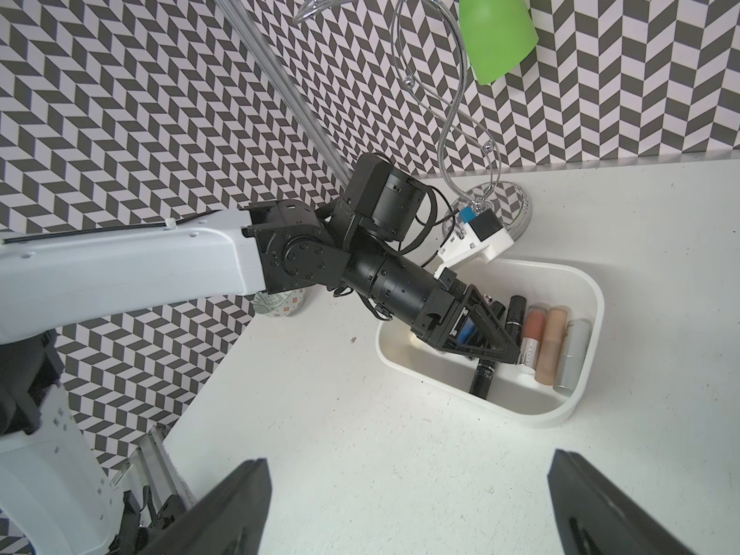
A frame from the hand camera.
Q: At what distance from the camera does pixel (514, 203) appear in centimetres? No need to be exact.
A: 47
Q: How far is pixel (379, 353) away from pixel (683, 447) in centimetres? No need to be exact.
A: 29
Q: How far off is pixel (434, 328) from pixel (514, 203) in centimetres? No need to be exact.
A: 29
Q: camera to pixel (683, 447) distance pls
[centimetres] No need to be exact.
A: 23
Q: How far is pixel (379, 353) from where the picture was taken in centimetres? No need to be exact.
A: 38
